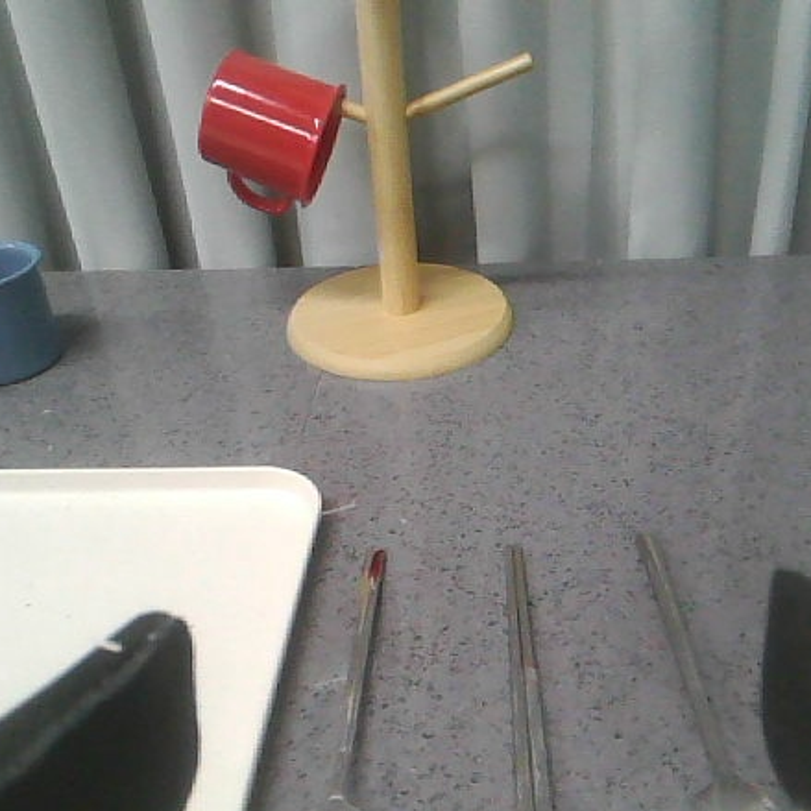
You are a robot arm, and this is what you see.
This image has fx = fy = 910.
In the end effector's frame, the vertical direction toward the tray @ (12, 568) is down.
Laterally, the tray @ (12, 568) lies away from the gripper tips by 21 centimeters to the left.
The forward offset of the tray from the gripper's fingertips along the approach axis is 27 centimeters.
